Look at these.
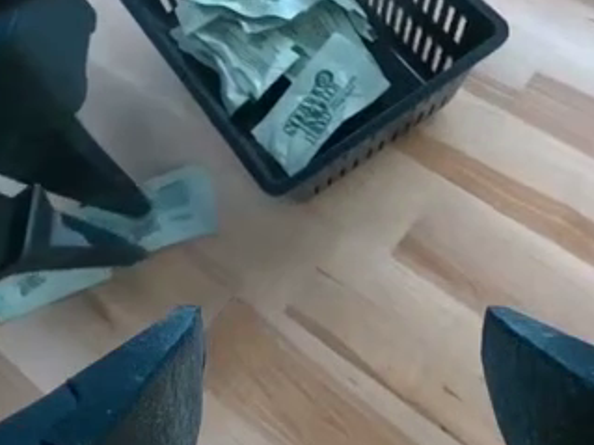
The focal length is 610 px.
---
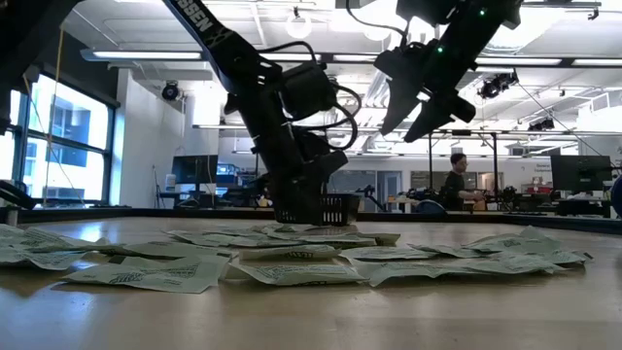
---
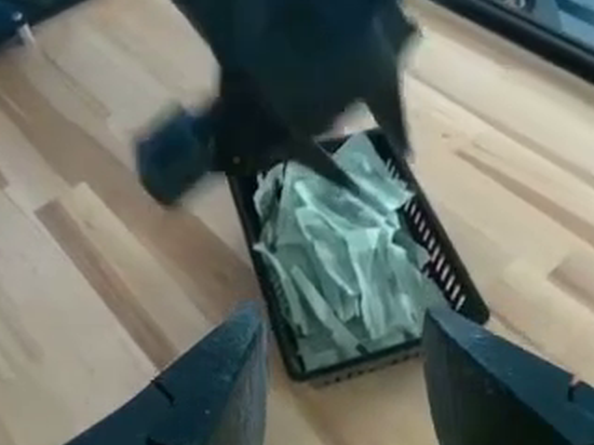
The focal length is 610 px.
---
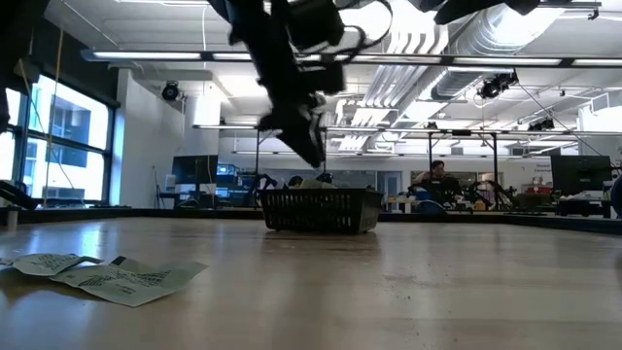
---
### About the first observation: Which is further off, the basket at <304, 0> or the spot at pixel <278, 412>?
basket at <304, 0>

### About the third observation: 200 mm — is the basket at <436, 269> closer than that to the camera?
Nope.

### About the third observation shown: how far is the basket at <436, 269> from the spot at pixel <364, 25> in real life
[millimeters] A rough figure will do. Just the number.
181

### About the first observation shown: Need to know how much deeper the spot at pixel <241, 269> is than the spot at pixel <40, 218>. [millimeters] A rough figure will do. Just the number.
53

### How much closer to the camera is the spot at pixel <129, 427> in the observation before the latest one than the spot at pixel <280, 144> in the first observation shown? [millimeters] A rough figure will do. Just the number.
212

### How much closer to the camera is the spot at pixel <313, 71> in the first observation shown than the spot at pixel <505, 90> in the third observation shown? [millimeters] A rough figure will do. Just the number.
231

